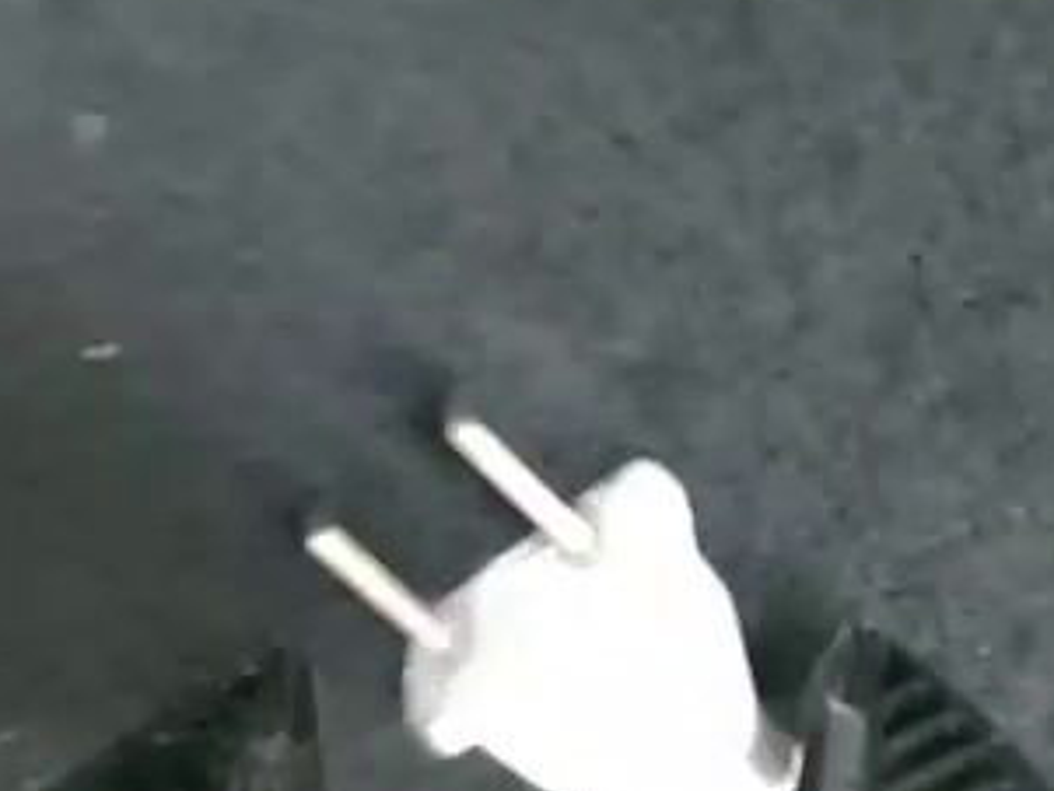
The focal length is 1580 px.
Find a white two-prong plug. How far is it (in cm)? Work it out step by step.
Location: (583, 663)
Edges: (490, 751), (733, 610)
Size in the image = sqrt((733 - 490)^2 + (751 - 610)^2) = 281 px
True size: about 2.2 cm
Depth = focal length * true size / size in the image = 1580 * 2.2 / 281 = 12.4 cm
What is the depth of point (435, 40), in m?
0.101
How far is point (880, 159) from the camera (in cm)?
10.8
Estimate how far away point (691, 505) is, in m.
0.124
